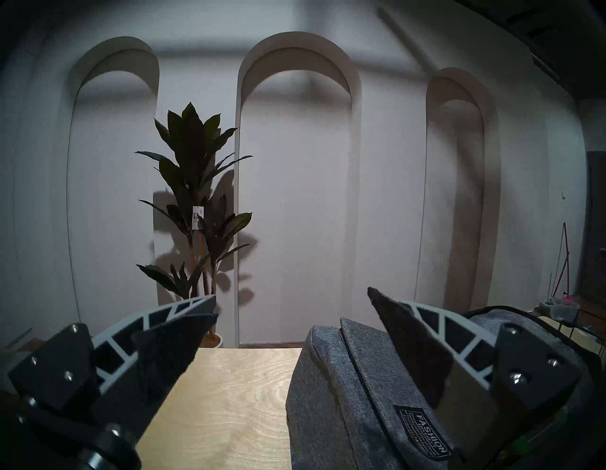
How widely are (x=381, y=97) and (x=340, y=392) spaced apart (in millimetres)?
1718

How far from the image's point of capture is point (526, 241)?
177.1cm

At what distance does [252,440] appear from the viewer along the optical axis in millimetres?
266

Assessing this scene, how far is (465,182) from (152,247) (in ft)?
8.277

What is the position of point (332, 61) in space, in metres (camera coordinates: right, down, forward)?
(0.245, -1.248, 1.531)

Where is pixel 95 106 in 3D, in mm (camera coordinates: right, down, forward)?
(-1458, -910, 1330)

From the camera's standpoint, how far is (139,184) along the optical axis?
1453 millimetres

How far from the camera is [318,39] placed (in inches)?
53.89

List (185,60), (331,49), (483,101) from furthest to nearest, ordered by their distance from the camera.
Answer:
(483,101), (331,49), (185,60)

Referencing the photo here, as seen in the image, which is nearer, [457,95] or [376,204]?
[376,204]

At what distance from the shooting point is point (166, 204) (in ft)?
4.457

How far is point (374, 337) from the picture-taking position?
0.252 metres

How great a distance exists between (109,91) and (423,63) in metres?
2.277

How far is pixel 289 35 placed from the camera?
134.0 cm

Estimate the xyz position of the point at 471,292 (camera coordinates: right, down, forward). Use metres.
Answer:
(1.602, 0.546, 1.948)

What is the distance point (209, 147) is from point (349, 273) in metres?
1.191

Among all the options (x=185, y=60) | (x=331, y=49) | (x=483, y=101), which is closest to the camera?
(x=185, y=60)

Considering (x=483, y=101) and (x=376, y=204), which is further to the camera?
(x=483, y=101)

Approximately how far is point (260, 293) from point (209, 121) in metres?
1.170

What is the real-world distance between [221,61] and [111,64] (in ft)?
3.010

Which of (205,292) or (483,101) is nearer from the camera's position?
(205,292)

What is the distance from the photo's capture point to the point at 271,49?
1446mm

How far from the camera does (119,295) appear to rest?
152.5 centimetres
